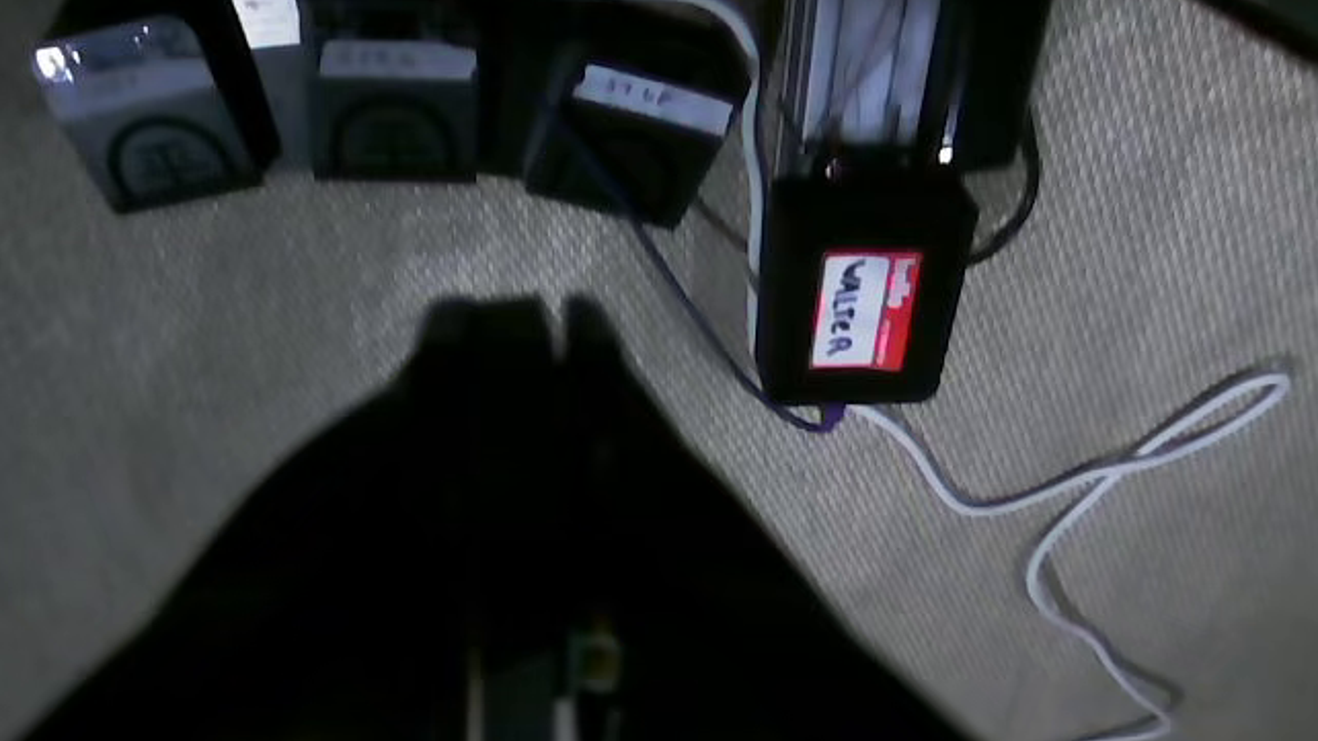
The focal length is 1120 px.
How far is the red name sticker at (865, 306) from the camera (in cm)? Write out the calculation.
Physical size ≈ 6.4 cm
Edge pixels: (857, 370), (872, 253)
Size in the image = √((872 - 857)² + (370 - 253)²) = 118 px
Distance = focal length · physical size / size in the image = 1120 · 6.4 / 118 = 60.7 cm
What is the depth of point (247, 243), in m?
0.654
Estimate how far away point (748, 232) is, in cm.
65.5
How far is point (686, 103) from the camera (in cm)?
55.8
